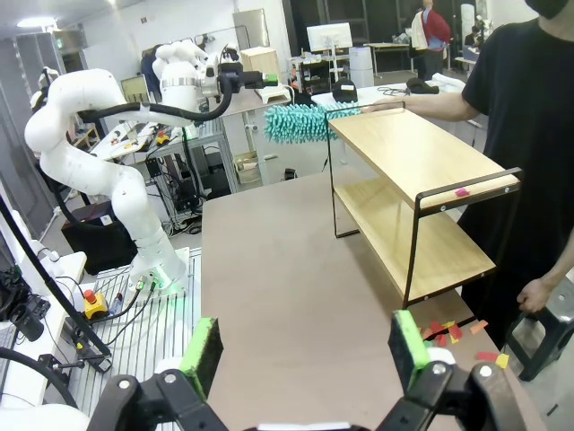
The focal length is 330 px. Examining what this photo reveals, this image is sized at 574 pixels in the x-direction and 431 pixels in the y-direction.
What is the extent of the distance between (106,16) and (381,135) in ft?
17.102

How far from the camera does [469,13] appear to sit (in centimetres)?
346.1

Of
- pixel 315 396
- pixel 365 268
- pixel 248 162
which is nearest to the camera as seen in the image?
pixel 315 396

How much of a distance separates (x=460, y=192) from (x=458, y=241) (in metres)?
0.207

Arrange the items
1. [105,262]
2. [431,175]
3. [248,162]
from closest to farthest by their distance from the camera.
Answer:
[431,175]
[105,262]
[248,162]

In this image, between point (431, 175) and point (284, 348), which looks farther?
point (284, 348)

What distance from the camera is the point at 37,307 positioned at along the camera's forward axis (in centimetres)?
92.6

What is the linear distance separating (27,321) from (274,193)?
0.977m

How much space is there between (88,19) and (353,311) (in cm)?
545.0

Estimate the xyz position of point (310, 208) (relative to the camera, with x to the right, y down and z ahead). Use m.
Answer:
(0.106, -0.050, 1.030)

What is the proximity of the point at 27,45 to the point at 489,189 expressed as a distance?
5038 millimetres

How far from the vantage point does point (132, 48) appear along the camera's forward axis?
4171 millimetres

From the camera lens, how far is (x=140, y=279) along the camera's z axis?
1045 mm

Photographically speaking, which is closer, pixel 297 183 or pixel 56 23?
pixel 297 183

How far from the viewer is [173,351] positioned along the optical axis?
83.0 cm

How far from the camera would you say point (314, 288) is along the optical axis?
0.765 meters

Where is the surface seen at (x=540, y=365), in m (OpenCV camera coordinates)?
(0.927, 0.494, 0.798)

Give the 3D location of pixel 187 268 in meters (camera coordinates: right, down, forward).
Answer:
(-0.311, 0.151, 1.108)

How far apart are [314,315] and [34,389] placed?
0.785 m

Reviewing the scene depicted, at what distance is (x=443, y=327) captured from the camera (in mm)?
580

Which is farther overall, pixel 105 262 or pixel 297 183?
pixel 105 262

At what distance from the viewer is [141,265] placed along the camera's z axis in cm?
103.7

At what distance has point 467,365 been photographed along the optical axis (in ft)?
1.642
